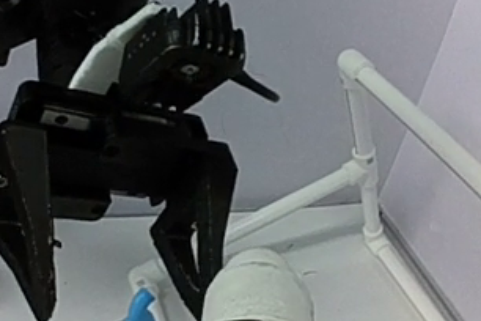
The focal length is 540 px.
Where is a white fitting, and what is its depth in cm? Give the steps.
Location: (258, 288)
Edges: (206, 298), (314, 315)
Apparent span = sqrt((314 - 206)**2 + (315 - 298)**2) = 109 px
True span ~ 3.4 cm
Distance = focal length * true span / apparent span = 540 * 3.4 / 109 = 16.8 cm
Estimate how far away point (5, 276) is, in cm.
68.0
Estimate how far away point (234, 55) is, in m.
0.210
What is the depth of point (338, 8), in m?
0.805
